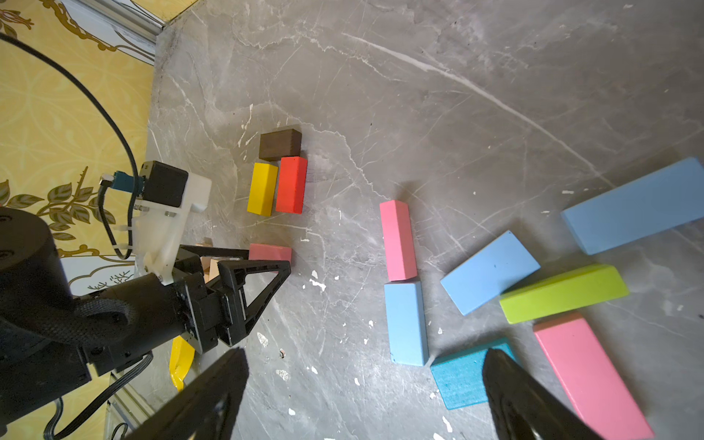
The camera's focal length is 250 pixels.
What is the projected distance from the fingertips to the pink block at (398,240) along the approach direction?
About 10.8 centimetres, forward only.
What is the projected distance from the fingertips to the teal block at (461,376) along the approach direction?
About 5.1 centimetres, forward only.
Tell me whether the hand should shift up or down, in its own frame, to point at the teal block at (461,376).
Shift down.
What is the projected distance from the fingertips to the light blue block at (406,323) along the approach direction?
About 8.4 centimetres, forward only.
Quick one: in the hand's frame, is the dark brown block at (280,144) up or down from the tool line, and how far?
The gripper should go 3.2 centimetres up.
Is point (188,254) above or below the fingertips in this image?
In the image, point (188,254) is above the fingertips.
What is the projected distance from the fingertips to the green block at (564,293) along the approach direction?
About 4.9 centimetres, forward only.
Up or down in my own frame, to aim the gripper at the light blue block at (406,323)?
Move down.
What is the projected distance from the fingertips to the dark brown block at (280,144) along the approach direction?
About 24.0 centimetres, forward only.
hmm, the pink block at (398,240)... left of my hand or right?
I'm going with right.
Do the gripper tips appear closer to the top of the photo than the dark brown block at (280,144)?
No.
